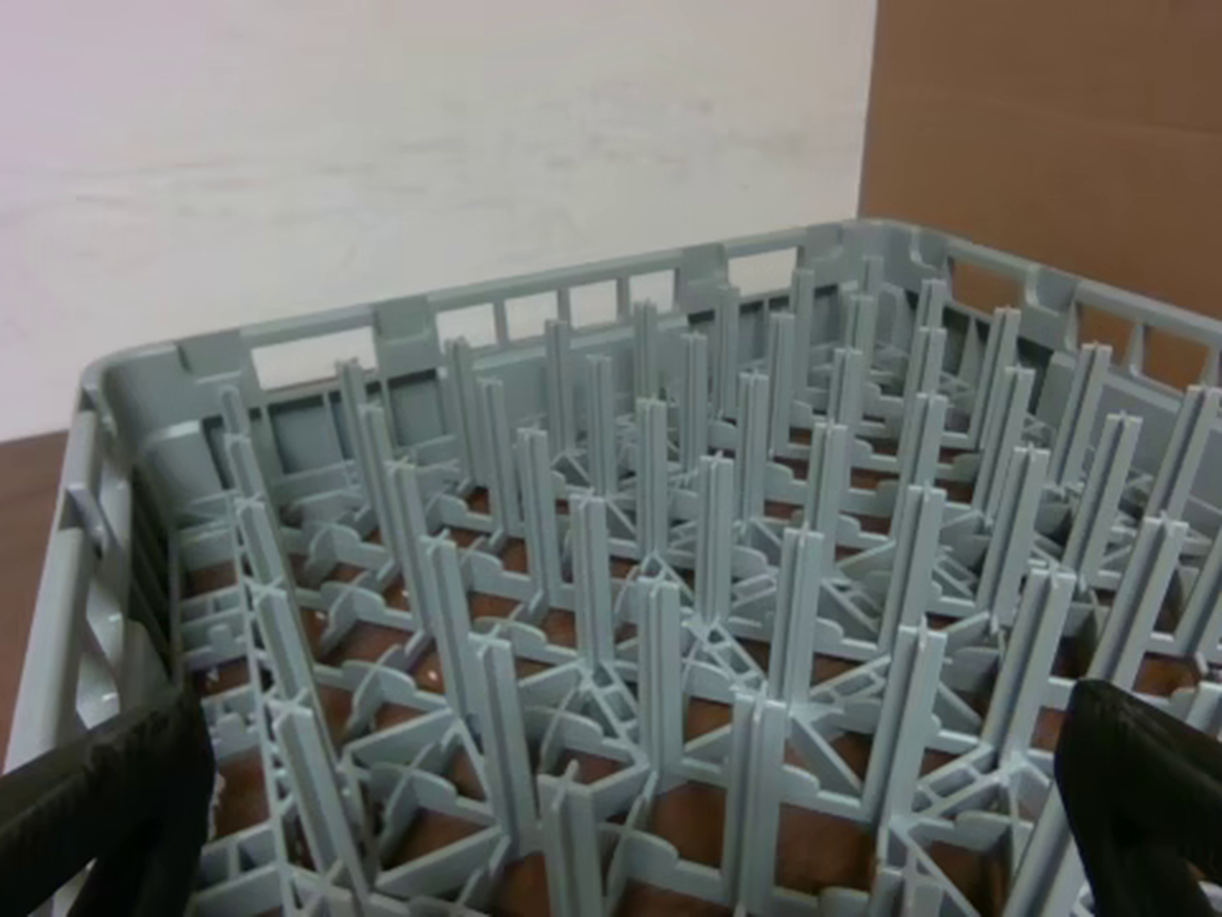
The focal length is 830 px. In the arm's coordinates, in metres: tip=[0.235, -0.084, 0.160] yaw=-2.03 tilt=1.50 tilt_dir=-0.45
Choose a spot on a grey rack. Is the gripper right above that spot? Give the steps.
Grey rack: at (836, 469)
Going straight down, the gripper lands: below the image
Offset right in the image ≈ 0.075 m
Offset up in the image ≈ 0.236 m
Image right, in the arm's axes = (cos(yaw), sin(yaw)) = (cos(-2.03), sin(-2.03)) = (-0.443, -0.896)
Image up, in the arm's axes = (-sin(yaw), cos(yaw)) = (0.896, -0.443)
Move = offset right * image right + offset up * image up = 0.075 * (-0.443, -0.896) + 0.236 * (0.896, -0.443) = (0.178, -0.172) m
Target = tip + move = (0.235, -0.084) + (0.178, -0.172) = (0.413, -0.256) m
Length of the move = sqrt(0.178^2 + (-0.172)^2) = 0.248 m
Lined up (within 0.02 m)? 0.248 >= 0.02, so no
